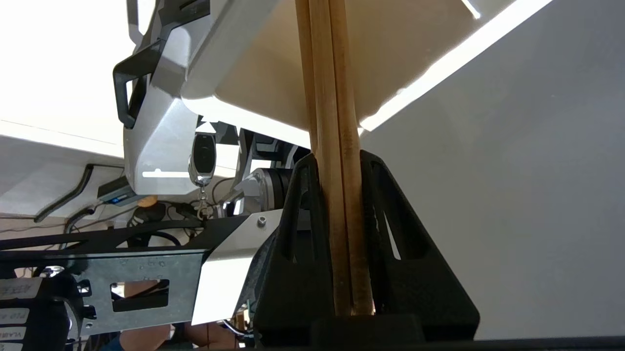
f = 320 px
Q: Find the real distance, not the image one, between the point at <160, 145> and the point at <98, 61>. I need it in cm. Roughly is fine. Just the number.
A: 32
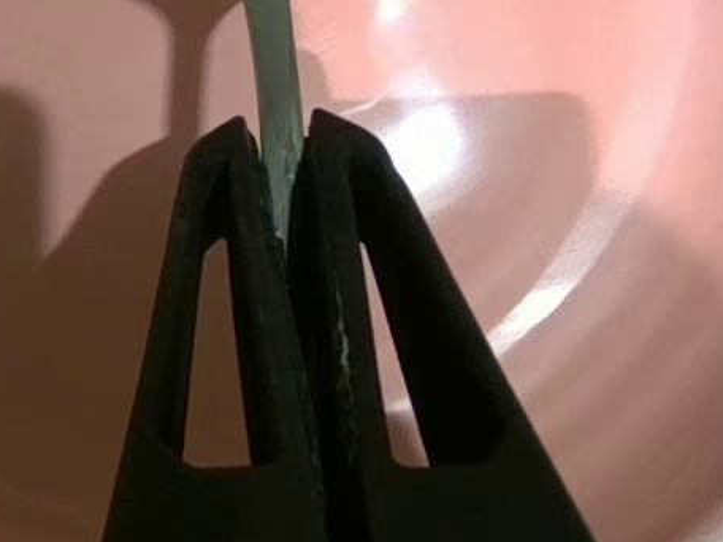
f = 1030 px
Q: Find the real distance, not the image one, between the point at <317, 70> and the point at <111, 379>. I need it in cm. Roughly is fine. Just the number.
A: 5
